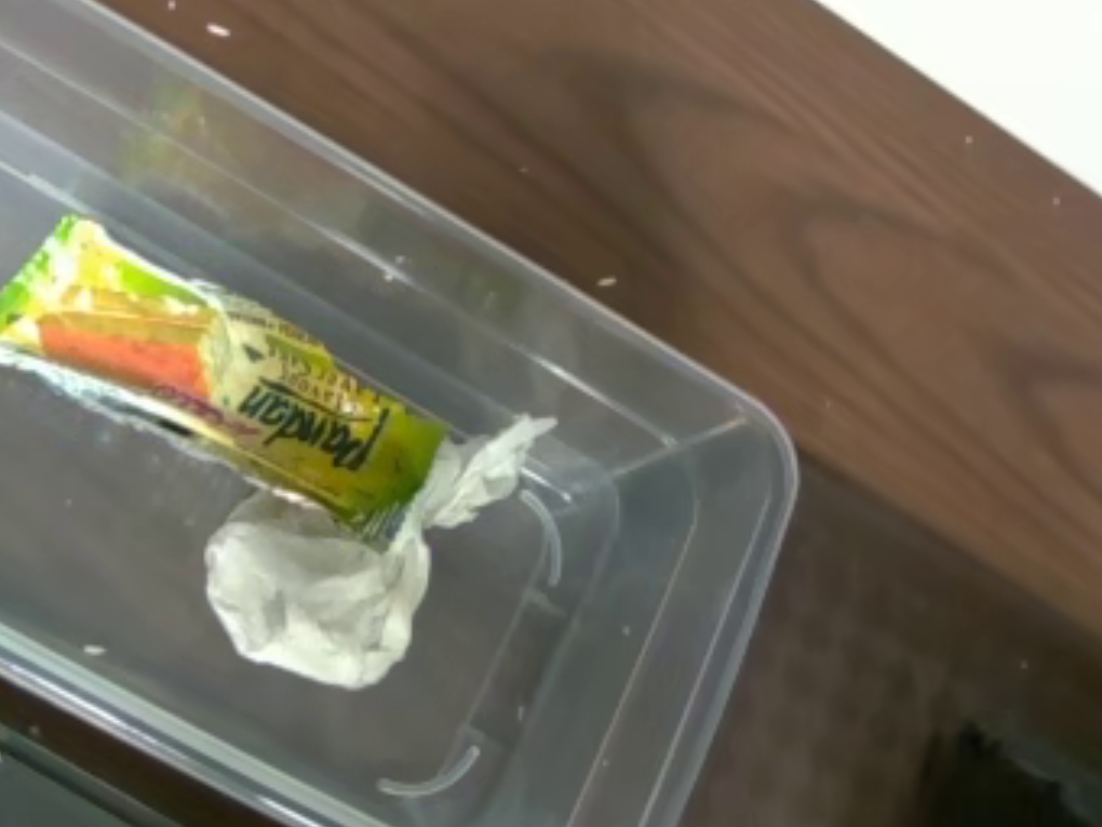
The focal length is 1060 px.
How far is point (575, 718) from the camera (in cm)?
29.2
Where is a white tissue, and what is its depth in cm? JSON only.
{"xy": [312, 591], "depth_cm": 28.4}
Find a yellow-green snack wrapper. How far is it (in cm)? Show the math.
Position in the image: (196, 361)
Opposite edges: (14, 280), (425, 472)
Apparent size = sqrt((425 - 14)**2 + (472 - 280)**2) = 454 px
Real size ~ 13.3 cm
Depth = focal length * real size / apparent size = 1060 * 13.3 / 454 = 31.1 cm
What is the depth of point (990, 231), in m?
0.43
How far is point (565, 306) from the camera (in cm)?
26.0
